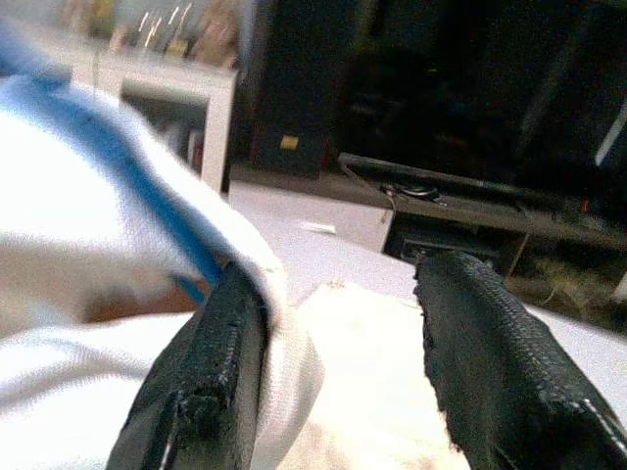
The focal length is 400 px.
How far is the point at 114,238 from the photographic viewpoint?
0.089 m

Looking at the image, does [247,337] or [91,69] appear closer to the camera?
[247,337]

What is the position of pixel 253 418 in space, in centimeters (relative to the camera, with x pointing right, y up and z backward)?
(-1.1, -3.5, -7.3)

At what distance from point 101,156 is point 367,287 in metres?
0.474

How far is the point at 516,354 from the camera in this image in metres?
0.063

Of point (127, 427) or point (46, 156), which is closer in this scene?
point (127, 427)

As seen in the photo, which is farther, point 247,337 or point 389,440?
point 389,440

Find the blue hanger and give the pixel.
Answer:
[147,186]

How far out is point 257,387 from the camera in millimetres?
76

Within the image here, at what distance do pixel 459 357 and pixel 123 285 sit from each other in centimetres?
7.5

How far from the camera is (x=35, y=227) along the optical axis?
0.284 feet

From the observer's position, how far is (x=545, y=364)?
61 millimetres

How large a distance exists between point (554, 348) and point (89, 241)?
9.3 cm

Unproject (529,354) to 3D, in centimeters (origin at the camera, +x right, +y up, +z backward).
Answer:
(3.4, -2.0, -6.2)

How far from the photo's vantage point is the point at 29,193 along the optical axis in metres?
0.088

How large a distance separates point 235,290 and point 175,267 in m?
0.021

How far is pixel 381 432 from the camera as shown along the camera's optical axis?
29.6 centimetres

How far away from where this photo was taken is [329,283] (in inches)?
18.98
